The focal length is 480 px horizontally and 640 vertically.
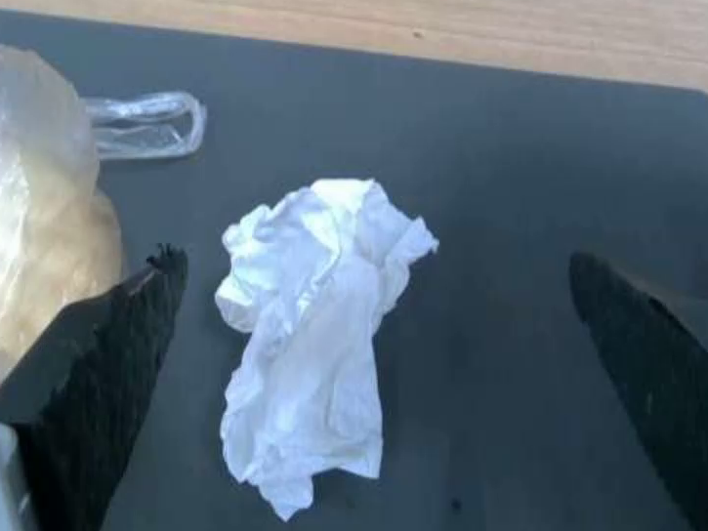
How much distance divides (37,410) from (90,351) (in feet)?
0.044

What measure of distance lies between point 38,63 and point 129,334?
7.8cm

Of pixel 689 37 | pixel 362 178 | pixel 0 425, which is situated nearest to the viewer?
pixel 0 425

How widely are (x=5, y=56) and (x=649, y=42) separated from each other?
301 millimetres

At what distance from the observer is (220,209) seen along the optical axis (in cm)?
18.6

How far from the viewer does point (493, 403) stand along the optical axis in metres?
0.163

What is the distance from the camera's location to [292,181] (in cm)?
19.6

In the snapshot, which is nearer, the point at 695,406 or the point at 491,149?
the point at 695,406

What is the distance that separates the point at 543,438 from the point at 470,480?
0.095 ft

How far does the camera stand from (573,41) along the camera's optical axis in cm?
26.1

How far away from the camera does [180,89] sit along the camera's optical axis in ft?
0.695

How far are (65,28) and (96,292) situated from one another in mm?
140

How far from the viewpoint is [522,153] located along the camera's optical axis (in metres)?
0.217

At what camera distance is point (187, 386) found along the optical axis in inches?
6.07

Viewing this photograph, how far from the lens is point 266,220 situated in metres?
0.133

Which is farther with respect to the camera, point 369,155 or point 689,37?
point 689,37

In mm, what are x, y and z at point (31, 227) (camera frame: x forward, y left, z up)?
(119, 82, 7)

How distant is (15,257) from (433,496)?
126 mm

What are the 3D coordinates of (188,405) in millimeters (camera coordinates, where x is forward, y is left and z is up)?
(151, 53, -34)

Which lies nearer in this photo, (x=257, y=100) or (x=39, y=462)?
(x=39, y=462)

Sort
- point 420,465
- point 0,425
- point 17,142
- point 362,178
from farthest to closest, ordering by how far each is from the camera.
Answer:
1. point 362,178
2. point 420,465
3. point 17,142
4. point 0,425

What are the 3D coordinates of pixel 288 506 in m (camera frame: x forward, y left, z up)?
(0.137, 0.019, -0.052)

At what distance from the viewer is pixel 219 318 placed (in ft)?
0.544
